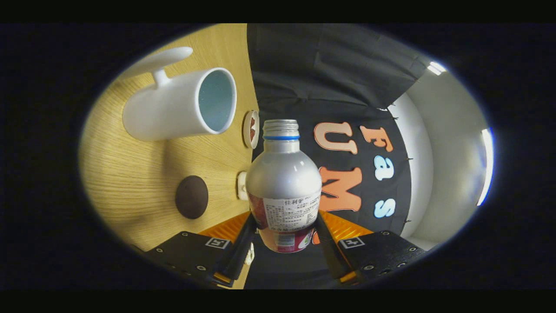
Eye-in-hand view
- Let me know the depth of the coaster located at 192,197. Measure in cm.
- around 21.6 centimetres
- Work out how far the spot at 210,238 is from the camera's viewpoint. Measure in cm.
- around 7.5 centimetres
- Please verify whether the lens is less than 4.8 centimetres from the bottle located at 283,182. True or false?
- false
- Which one is more in the foreground, the spot at 240,85 or the spot at 265,172?
- the spot at 265,172
- Tell me how far into the scene the spot at 362,87 sits, measured from the camera. Measure in cm.
- around 77.9 centimetres
- The spot at 282,98 — depth? Measure in cm.
- around 95.0 centimetres
